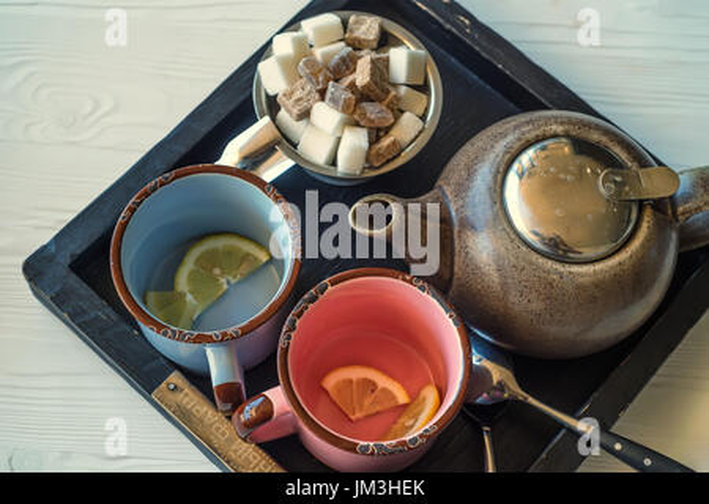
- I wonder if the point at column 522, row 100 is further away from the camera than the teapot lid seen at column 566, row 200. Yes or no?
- Yes.
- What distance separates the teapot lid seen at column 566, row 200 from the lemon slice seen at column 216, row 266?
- 178 millimeters.
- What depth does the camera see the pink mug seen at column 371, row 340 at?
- 516 millimeters.
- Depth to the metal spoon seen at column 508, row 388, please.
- 513 millimeters.
